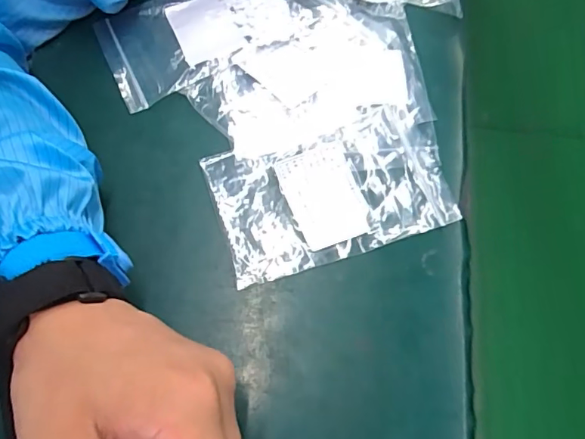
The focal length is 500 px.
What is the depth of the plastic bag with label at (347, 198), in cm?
34.0
